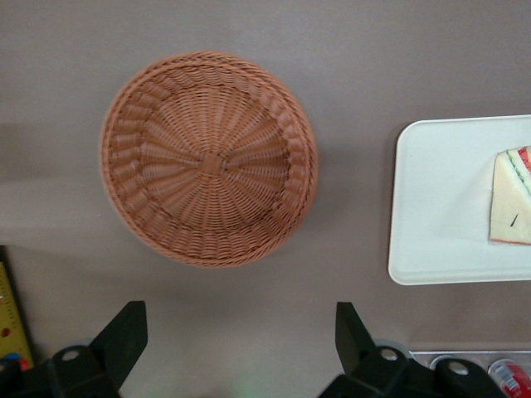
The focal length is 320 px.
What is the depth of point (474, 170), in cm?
47.7
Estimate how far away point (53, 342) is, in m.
0.601
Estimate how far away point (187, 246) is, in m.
0.485
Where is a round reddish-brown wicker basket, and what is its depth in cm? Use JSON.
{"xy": [209, 151], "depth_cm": 46.6}
